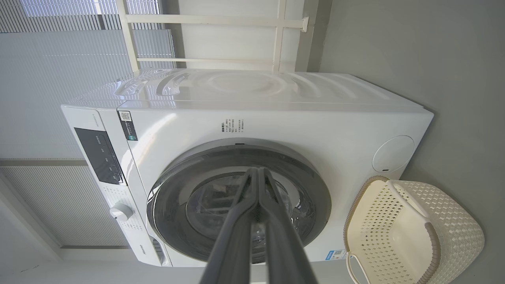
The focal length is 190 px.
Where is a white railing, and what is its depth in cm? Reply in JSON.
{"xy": [279, 23], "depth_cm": 94.9}
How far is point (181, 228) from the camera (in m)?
0.492
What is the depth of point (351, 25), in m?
0.700
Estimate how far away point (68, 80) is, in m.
0.996
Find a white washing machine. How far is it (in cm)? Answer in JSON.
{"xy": [174, 128], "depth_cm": 37.7}
